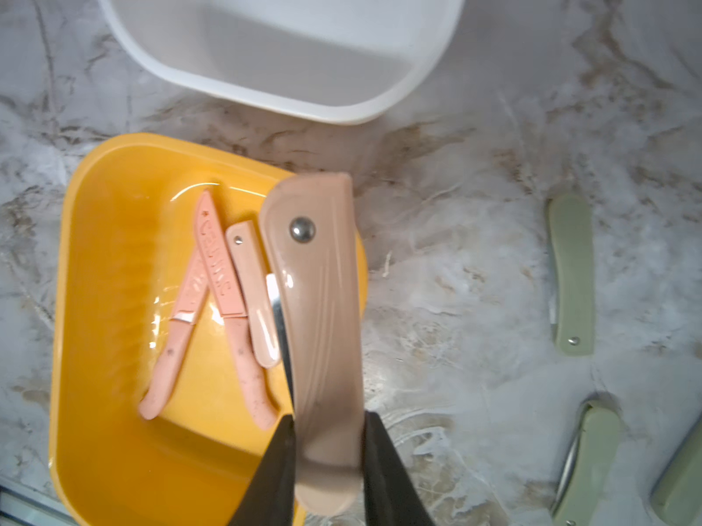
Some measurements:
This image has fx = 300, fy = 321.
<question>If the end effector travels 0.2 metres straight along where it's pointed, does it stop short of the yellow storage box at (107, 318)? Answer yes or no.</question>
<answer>no</answer>
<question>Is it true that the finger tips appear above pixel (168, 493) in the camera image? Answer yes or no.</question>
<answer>yes</answer>
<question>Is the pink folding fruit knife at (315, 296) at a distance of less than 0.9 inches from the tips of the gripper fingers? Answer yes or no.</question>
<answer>no</answer>
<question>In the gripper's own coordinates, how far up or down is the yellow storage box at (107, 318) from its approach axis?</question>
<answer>down 32 millimetres</answer>
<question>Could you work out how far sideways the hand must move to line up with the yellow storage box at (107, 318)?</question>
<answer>left 151 millimetres</answer>
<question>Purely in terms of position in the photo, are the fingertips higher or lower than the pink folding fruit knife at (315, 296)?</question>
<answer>lower</answer>
